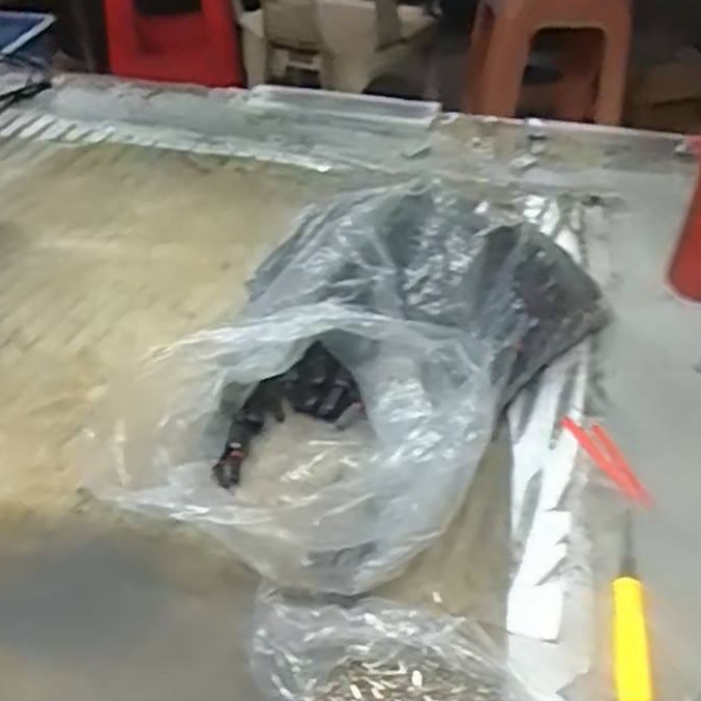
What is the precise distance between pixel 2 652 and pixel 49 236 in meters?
0.376

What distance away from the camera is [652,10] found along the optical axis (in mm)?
2156

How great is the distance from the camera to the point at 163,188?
2.405ft

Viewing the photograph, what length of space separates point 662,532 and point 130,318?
388 mm

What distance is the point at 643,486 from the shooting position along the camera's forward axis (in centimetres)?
49.4

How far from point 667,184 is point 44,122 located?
23.60 inches

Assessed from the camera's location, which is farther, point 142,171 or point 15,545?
point 142,171

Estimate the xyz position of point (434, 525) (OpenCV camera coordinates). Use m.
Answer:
(0.042, 0.089, 0.413)

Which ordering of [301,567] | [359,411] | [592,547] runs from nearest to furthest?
[301,567] → [592,547] → [359,411]

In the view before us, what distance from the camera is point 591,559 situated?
1.470 ft

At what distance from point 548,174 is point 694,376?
276 millimetres

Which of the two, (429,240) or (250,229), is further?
(250,229)

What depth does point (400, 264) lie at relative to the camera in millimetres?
540

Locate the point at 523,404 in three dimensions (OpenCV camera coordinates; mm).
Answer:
(114, 36, 541)

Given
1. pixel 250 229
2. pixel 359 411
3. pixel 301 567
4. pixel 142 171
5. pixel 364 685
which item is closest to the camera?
pixel 364 685

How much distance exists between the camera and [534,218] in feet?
2.347

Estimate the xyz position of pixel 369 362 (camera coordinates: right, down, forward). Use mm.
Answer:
(12, 8, 521)

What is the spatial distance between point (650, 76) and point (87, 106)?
1.806 m

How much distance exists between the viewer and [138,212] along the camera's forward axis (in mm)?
705

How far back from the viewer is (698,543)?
0.460m

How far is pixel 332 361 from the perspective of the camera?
556 millimetres

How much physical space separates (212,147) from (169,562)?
475mm

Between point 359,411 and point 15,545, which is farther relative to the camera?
point 359,411
